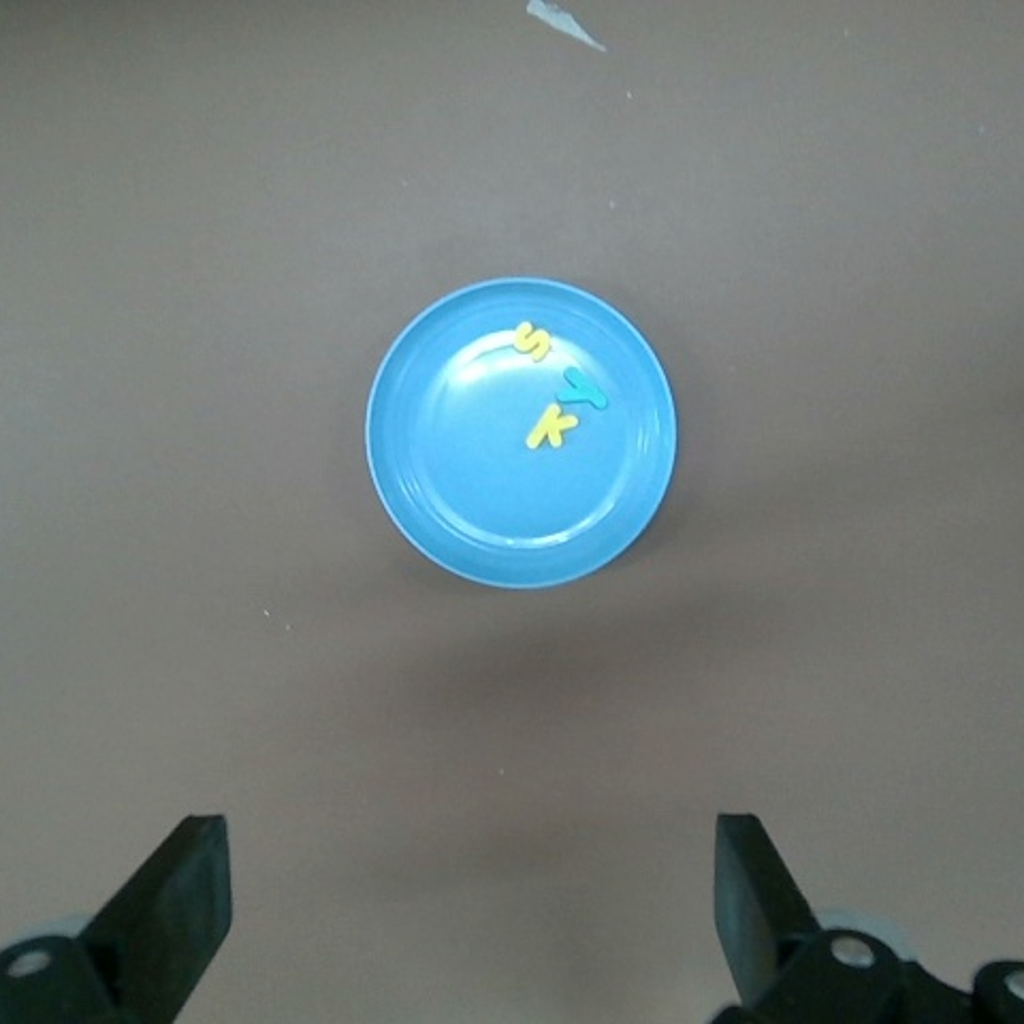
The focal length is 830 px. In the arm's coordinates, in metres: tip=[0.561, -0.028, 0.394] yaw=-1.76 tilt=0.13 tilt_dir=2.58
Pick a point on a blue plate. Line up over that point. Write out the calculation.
Blue plate: pixel (449, 513)
Going straight down, the gripper lands at: (540, 491)
Offset right in the image ~ -0.061 m
Offset up in the image ~ -0.014 m
Image right, in the arm's axes = (cos(yaw), sin(yaw)) = (cos(-1.76), sin(-1.76)) = (-0.188, -0.982)
Image up, in the arm's axes = (-sin(yaw), cos(yaw)) = (0.982, -0.188)
Move = offset right * image right + offset up * image up = -0.061 * (-0.188, -0.982) + (-0.014) * (0.982, -0.188) = (-0.002, 0.063) m
Goal = tip + move = (0.561, -0.028) + (-0.002, 0.063) = (0.559, 0.035) m
Length of the move = sqrt((-0.002)**2 + 0.063**2) = 0.063 m
Lined up before the move (within 0.02 m)? 0.063 >= 0.02, so no
